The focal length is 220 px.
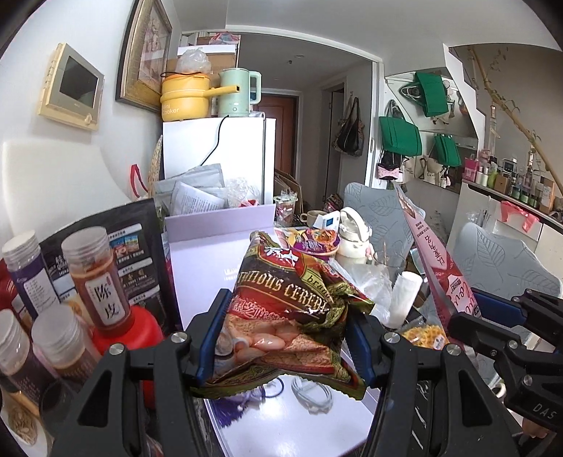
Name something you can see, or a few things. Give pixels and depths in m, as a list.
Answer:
- crumpled cereal bag (291, 302): 0.078 m

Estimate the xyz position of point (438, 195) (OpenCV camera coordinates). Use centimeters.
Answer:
(158.5, -35.0, 183.4)

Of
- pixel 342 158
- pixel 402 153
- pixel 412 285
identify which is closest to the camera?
pixel 412 285

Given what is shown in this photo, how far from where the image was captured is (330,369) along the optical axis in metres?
0.07

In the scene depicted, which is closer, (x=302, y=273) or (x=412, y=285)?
(x=302, y=273)

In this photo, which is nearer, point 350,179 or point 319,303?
point 319,303

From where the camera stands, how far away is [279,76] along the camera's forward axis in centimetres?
259.3

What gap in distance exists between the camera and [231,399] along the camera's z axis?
24.3 cm

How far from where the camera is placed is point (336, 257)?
582mm

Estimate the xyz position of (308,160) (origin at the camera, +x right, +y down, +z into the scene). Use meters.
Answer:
(0.449, -1.123, 3.542)

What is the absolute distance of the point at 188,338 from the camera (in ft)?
0.24

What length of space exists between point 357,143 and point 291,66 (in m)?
1.25

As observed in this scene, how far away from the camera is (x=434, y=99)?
1.56 meters

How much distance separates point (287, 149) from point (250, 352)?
159.16 inches

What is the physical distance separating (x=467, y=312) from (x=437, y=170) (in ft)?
8.46

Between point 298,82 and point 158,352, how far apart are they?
3.57 meters

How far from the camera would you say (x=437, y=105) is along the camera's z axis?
5.193ft

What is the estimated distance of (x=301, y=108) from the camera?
11.470ft
